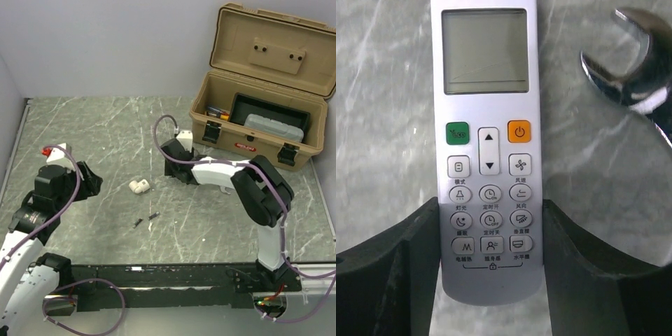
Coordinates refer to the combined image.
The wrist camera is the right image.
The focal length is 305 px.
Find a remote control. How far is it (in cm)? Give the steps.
Location: (488, 160)
Edge pixels: (436, 153), (540, 150)
Size in pixels = sqrt((540 - 436)**2 + (153 - 150)**2) = 104 px
Real size ~ 4.5 cm
Depth = focal length * real size / size in pixels = 305 * 4.5 / 104 = 13.2 cm
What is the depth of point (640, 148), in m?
0.15
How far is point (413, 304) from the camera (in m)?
0.10
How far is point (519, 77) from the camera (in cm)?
13.0
